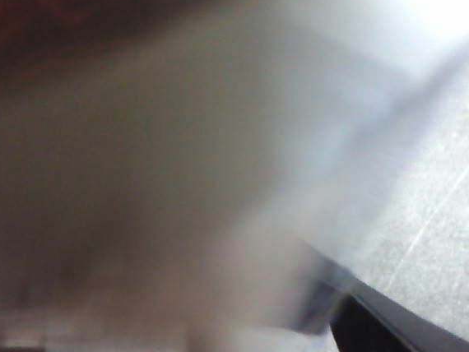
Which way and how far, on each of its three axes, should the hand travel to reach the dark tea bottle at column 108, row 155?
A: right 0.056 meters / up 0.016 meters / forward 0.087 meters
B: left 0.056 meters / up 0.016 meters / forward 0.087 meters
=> B: left 0.056 meters / up 0.016 meters / forward 0.087 meters
